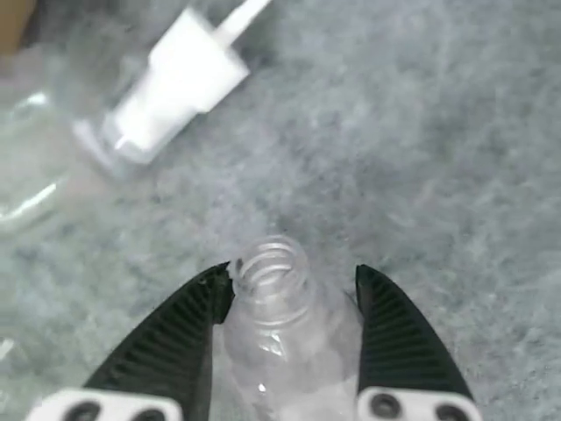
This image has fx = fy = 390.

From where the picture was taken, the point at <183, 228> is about 14.3 centimeters away.
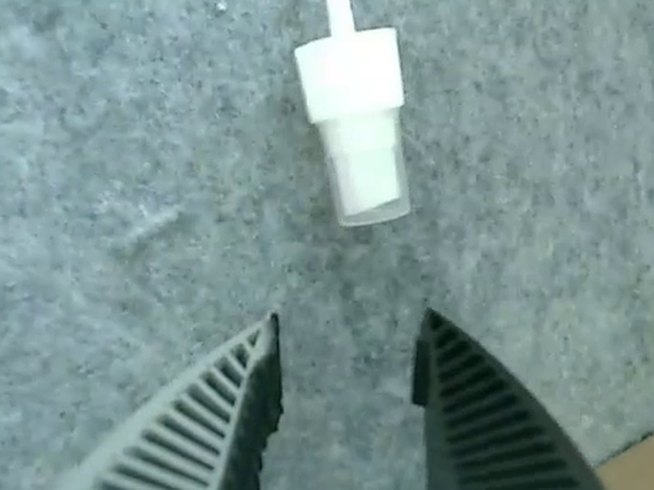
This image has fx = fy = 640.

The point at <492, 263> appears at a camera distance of 17.6 centimeters.
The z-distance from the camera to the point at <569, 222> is 18.3 centimeters.
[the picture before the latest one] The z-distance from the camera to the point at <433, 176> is 14.0 centimeters.
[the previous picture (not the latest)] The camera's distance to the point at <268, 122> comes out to 13.3 centimeters.
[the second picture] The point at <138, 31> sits 14.5 centimeters from the camera.
